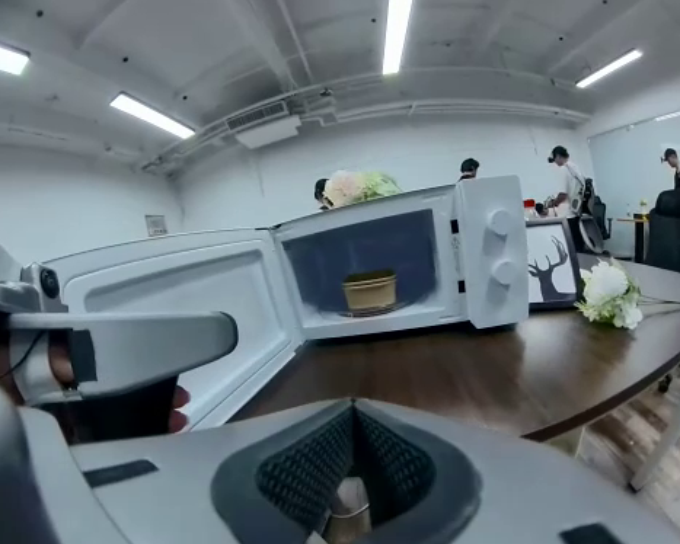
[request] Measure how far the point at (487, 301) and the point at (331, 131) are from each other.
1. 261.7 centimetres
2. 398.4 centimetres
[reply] 2
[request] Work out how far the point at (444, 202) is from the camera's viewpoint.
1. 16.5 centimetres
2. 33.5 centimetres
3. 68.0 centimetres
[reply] 2
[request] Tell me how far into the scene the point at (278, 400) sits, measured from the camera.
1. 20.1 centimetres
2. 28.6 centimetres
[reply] 2
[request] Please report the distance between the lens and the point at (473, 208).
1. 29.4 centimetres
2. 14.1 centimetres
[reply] 1
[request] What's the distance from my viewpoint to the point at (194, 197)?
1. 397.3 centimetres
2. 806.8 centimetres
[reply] 1
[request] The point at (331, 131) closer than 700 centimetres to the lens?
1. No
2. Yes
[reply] 2
